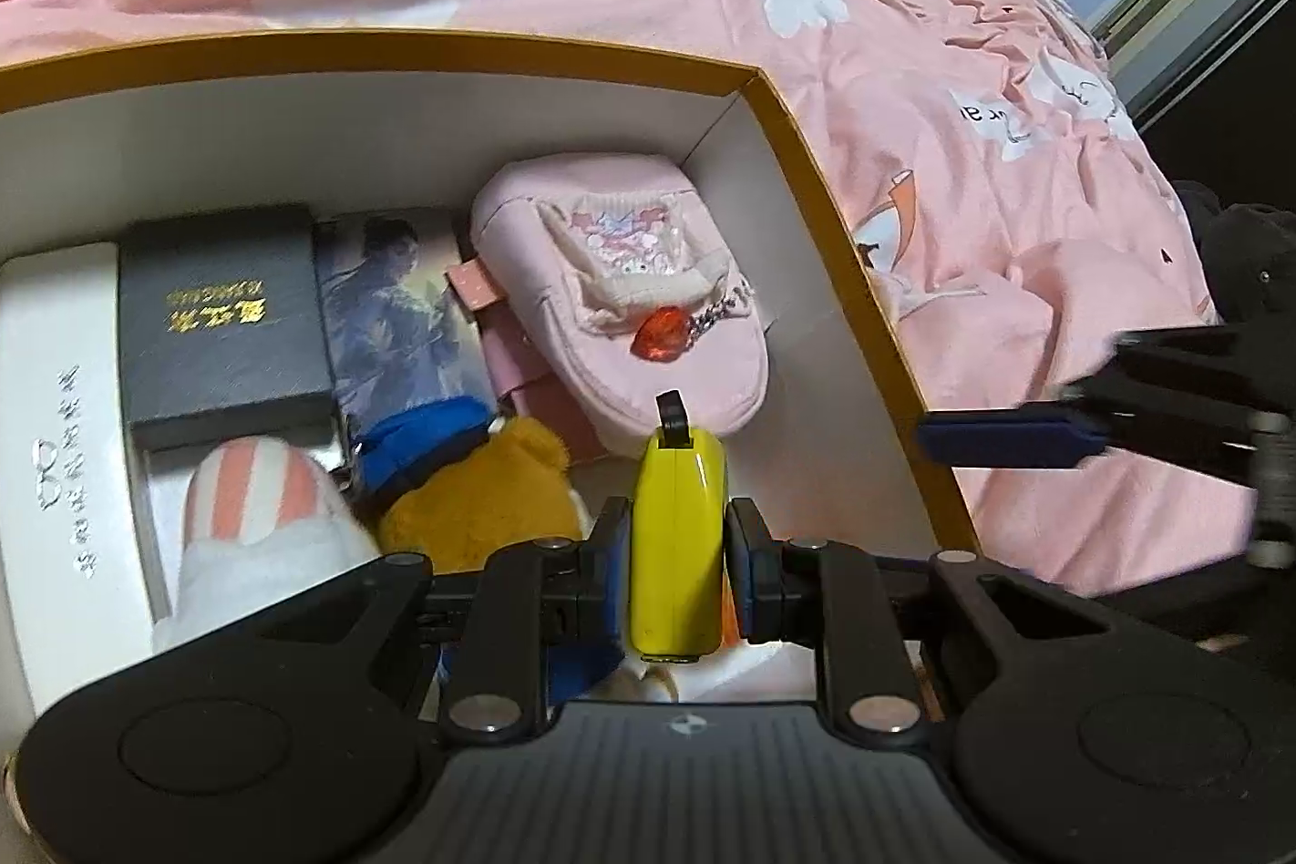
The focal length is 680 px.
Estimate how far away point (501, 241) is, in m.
0.227
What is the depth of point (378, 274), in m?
0.223
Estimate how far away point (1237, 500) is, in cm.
24.9
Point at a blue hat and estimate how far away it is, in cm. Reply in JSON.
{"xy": [424, 441], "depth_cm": 17.5}
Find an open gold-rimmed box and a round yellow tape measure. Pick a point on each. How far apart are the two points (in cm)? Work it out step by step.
Open gold-rimmed box: at (813, 182), depth ≈ 23.3 cm
Round yellow tape measure: at (676, 547), depth ≈ 12.7 cm
Difference across the image ≈ 10.7 cm
Depth difference = 23.3 − 12.7 = 10.6 cm
Straight-line distance = √(difference across the image² + depth difference²) = √(10.7² + 10.6²) = 15.1 cm
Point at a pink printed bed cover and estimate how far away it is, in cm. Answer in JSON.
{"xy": [959, 64], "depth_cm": 56.0}
